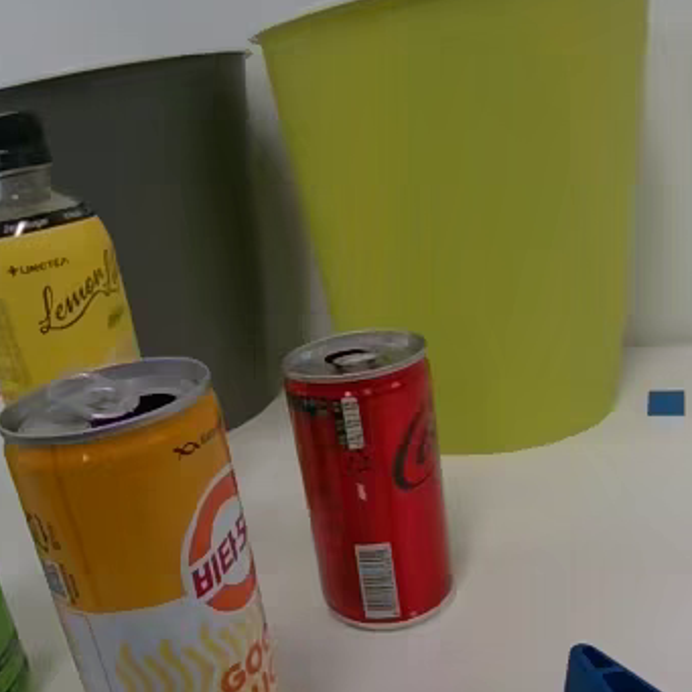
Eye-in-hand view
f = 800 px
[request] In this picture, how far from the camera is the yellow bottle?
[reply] about 0.315m
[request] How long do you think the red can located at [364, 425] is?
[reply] about 0.113m
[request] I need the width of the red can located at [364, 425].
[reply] about 0.049m
